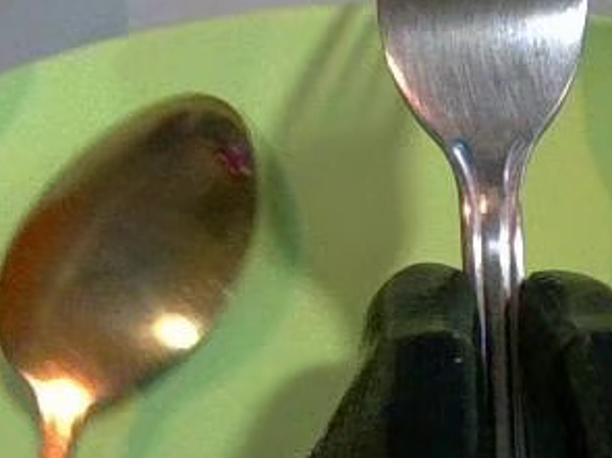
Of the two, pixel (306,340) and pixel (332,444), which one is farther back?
Pixel (306,340).
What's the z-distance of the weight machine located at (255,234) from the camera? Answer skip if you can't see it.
skip
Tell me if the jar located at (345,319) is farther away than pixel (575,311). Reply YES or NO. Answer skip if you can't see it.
skip
